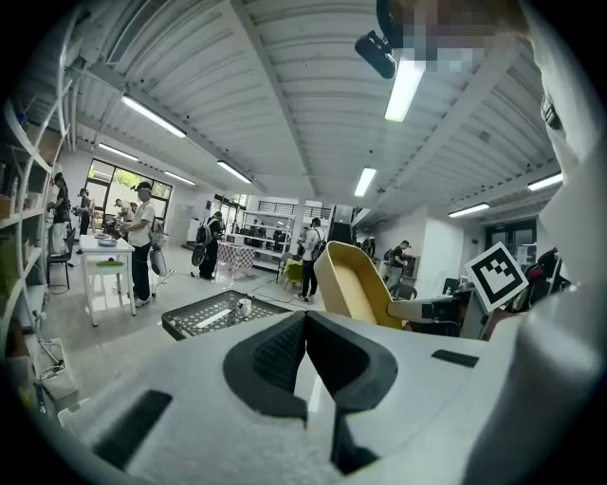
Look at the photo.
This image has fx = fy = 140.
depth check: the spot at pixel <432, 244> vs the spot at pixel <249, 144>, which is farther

the spot at pixel <432, 244>

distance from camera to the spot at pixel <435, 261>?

3.07m

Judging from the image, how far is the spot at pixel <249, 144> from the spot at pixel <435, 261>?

5.36m

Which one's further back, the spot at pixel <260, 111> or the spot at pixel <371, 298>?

the spot at pixel <260, 111>

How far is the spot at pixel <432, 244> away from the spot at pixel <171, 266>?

6.77m

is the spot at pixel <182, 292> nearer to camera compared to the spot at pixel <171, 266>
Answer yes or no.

yes

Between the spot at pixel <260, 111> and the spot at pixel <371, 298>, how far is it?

2.52m

